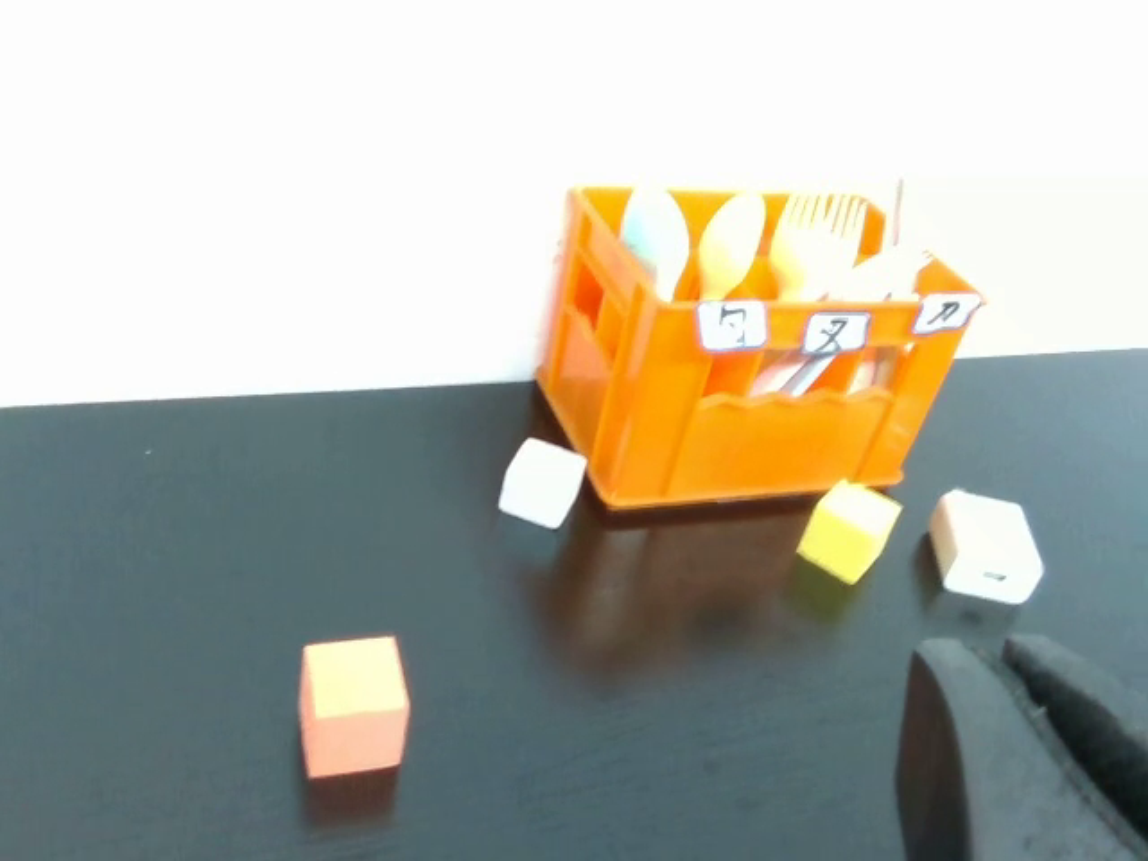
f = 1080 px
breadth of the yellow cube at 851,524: 4.1 cm
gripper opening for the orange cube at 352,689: 4.2 cm
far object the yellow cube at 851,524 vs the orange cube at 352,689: The yellow cube
